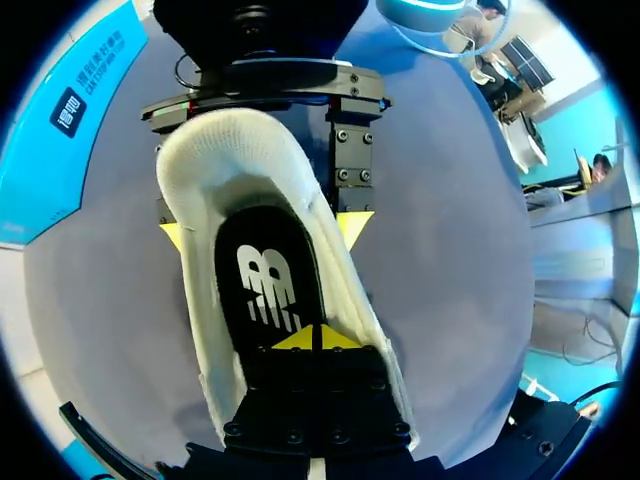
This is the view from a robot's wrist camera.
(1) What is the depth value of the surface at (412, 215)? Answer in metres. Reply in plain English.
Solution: That's 0.178 m.
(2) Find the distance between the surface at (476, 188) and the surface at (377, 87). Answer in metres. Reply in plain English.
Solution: I get 0.202 m.
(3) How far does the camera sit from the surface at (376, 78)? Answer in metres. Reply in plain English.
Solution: Roughly 0.080 m.
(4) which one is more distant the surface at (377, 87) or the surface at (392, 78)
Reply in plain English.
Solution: The surface at (392, 78), it's more distant.
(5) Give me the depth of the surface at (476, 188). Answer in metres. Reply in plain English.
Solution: 0.199 m, roughly.
